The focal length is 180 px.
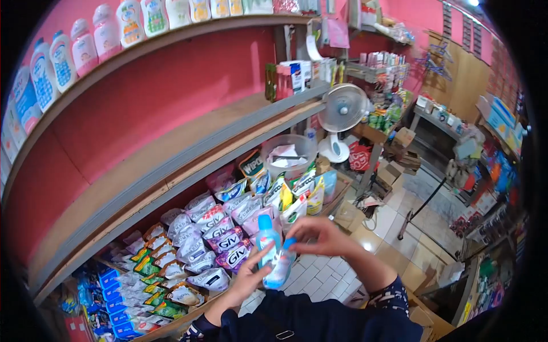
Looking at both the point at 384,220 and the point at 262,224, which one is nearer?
the point at 262,224

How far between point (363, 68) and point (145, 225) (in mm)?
1554

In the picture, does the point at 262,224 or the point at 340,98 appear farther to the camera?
the point at 340,98

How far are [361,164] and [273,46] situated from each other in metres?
1.143

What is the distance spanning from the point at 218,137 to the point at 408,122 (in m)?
2.503

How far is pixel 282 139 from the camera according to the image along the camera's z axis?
33.94 inches

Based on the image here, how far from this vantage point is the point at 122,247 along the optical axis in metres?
0.512

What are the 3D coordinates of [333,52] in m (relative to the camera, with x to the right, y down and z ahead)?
(0.431, -0.772, 0.887)

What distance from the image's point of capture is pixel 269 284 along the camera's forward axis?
0.307 m

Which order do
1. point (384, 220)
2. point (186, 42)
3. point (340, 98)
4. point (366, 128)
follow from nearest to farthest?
point (186, 42) < point (340, 98) < point (366, 128) < point (384, 220)

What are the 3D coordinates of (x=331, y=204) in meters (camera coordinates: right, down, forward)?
(0.319, 0.165, 0.815)

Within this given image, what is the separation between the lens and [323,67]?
0.866 meters

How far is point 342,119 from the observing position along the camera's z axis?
1.087m

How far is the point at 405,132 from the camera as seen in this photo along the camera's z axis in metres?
1.633

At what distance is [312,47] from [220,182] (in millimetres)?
716

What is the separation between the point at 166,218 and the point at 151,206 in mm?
313

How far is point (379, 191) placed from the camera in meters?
1.582

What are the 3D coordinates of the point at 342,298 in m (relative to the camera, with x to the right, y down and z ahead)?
(0.601, 1.016, 1.016)

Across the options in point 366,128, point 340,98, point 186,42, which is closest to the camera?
point 186,42

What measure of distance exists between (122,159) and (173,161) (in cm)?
36.2

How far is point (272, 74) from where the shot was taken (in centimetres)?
60.5

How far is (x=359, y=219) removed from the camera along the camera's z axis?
56.35 inches
